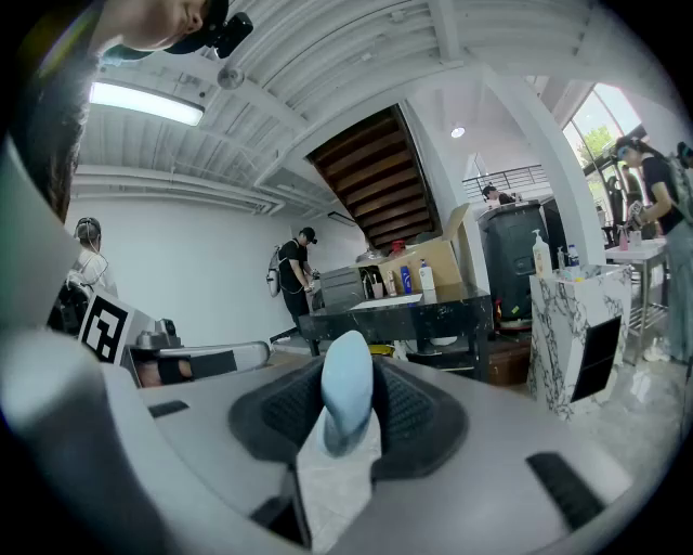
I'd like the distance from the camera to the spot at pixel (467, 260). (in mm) 1264 mm
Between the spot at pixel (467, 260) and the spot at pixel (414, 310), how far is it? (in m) 1.026 m
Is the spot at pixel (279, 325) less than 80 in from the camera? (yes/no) no
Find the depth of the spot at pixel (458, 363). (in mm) 900 mm
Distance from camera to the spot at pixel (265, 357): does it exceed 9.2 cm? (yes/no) yes
